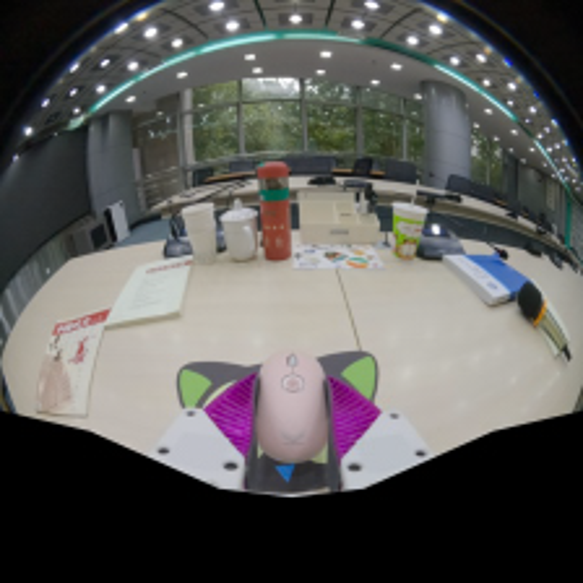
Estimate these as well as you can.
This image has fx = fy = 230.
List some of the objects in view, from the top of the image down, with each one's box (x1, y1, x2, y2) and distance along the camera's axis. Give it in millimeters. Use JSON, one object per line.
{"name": "red thermos bottle", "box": [258, 161, 292, 260], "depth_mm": 424}
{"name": "beige storage box", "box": [297, 187, 380, 245], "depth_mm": 603}
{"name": "white lidded mug", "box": [221, 198, 258, 260], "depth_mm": 471}
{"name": "white paper cup", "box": [393, 203, 427, 260], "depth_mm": 441}
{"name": "white lidded mug", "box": [182, 203, 216, 265], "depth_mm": 466}
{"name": "white paper cup", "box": [187, 226, 216, 265], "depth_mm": 499}
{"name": "colorful sticker sheet", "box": [294, 245, 385, 271], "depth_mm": 537}
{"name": "white paper booklet", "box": [107, 258, 193, 328], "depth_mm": 422}

